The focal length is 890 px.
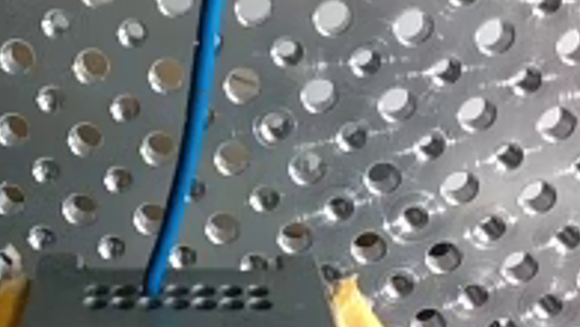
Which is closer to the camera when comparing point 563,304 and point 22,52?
point 22,52

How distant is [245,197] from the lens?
9.59 inches

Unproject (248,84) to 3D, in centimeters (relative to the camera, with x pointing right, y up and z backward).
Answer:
(-1.1, 2.1, -23.6)

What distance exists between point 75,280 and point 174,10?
12.3 cm

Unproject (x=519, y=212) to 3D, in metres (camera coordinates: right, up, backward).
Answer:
(0.060, -0.013, -0.249)

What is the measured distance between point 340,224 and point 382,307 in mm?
28

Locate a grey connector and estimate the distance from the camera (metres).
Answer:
(182,310), 0.114 metres

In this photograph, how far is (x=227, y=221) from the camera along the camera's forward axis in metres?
0.248

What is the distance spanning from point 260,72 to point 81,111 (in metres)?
0.048

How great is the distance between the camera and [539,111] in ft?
0.792

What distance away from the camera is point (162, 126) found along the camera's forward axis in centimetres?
23.7

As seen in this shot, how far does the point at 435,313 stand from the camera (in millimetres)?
260

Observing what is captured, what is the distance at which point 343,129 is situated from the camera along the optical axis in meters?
0.242

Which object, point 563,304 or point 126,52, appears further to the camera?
point 563,304

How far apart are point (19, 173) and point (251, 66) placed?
7.0 cm

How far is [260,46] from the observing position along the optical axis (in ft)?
0.761

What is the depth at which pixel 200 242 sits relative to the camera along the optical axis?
0.247m

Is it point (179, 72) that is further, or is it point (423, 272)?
point (423, 272)
